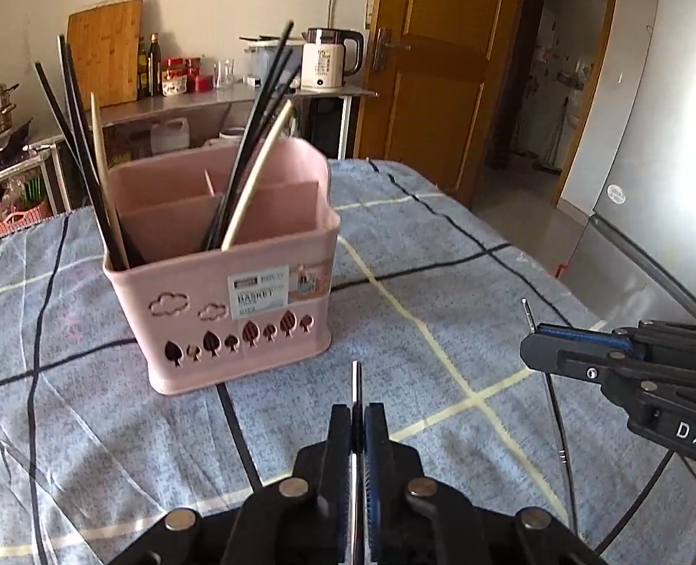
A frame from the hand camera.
(1) When you look at this picture and think about how far things are from the camera, which would you say is nearer, the spot at (488, 422) or the spot at (437, 312)?
Solution: spot at (488, 422)
(2) what is distance of the spot at (416, 153) to the camera
Report lengths in centimetres. No need to be exact. Just the number.
Solution: 161
(3) What's the depth to the spot at (464, 184) (centimetres)? No need to be exact. Just the number.
Solution: 189
(4) Which is at a greater distance from the camera, the spot at (367, 346) or the spot at (206, 331)?
Solution: spot at (367, 346)
